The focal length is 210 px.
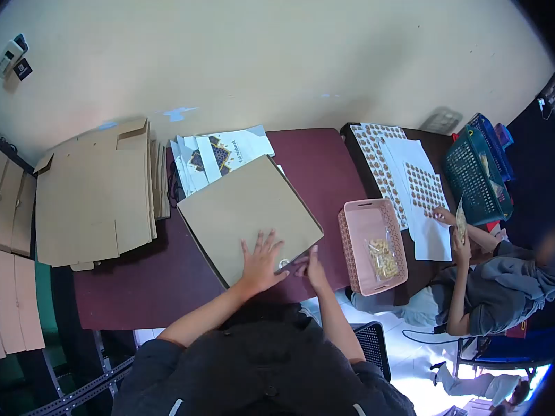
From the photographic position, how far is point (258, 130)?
775 mm

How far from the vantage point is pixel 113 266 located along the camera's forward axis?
54.5 cm

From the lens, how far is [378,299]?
3.049 ft

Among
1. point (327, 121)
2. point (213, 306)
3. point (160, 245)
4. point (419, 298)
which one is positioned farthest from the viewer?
point (327, 121)

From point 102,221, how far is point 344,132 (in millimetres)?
1018

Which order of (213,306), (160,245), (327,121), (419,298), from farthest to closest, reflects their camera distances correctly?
(327,121) → (419,298) → (160,245) → (213,306)

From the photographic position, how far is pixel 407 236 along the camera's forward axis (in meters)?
0.748

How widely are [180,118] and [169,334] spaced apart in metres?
0.613

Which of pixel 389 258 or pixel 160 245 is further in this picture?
pixel 389 258

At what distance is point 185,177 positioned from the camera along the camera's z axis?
2.170 ft

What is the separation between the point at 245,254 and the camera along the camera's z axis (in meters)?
0.529

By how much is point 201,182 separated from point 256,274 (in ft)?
1.189

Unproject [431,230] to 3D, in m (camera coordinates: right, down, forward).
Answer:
(0.718, 0.099, 0.796)

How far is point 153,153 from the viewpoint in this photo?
0.618 meters

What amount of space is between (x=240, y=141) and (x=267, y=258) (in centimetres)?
44.6

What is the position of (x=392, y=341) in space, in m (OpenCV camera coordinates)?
(1.098, 1.213, 1.465)

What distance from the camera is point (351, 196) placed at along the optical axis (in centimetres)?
80.2

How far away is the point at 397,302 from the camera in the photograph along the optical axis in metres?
0.718

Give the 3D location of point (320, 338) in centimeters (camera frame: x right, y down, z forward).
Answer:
(7.5, 21.3, 29.5)

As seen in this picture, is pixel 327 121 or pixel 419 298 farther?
pixel 327 121

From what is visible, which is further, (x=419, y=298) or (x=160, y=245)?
(x=419, y=298)

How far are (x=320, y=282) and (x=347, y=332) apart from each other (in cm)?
14.9

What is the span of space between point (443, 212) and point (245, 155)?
99.4cm
